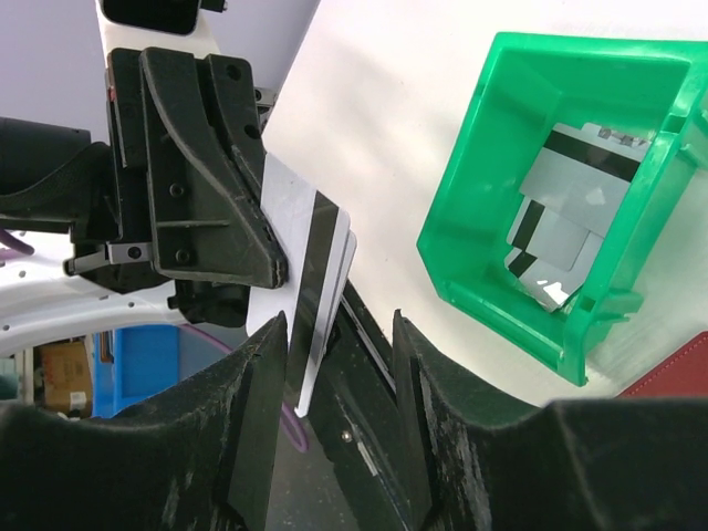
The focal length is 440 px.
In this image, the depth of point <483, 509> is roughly 2.0 in.
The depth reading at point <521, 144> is 11.8 in.
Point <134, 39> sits 7.8 in from the camera.
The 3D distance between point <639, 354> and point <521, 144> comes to 6.1 in.
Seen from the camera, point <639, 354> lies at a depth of 10.3 in.
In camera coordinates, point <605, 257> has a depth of 8.2 in.
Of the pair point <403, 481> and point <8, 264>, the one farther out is point <403, 481>.
